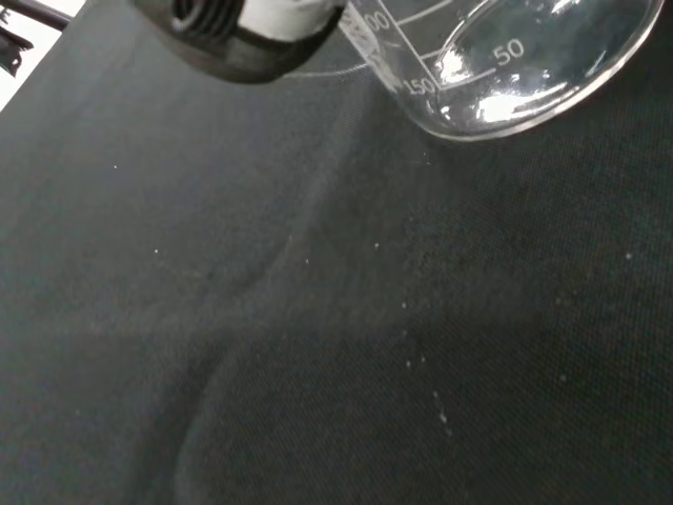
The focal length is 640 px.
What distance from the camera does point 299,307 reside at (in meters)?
0.155

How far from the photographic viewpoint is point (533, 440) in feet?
0.329

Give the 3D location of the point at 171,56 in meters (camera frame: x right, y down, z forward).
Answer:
(-0.089, -0.105, 0.345)

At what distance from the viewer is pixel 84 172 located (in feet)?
1.065

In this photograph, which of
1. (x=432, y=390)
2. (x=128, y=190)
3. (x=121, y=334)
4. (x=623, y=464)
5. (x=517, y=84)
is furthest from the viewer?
(x=128, y=190)

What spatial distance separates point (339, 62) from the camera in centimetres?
21.7

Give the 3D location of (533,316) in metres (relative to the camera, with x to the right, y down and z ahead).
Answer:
(0.034, 0.011, 0.113)

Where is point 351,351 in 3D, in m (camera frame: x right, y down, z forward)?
(0.003, 0.021, 0.136)

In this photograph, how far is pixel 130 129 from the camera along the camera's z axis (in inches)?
12.48

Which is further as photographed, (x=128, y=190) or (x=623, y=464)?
(x=128, y=190)

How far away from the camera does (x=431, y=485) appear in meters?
0.107

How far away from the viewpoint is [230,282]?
18.1 cm

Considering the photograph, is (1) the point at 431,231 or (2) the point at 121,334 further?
(2) the point at 121,334

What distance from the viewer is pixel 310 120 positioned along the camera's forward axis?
20.6 cm

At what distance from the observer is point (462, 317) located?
122mm

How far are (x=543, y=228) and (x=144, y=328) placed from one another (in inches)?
4.95

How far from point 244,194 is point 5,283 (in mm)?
161

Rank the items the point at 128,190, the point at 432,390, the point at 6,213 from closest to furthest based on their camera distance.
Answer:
the point at 432,390, the point at 128,190, the point at 6,213

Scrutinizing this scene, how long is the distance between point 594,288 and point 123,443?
124 millimetres

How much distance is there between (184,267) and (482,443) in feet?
0.408

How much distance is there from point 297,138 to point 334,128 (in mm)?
17

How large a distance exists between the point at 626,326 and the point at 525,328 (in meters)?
0.017
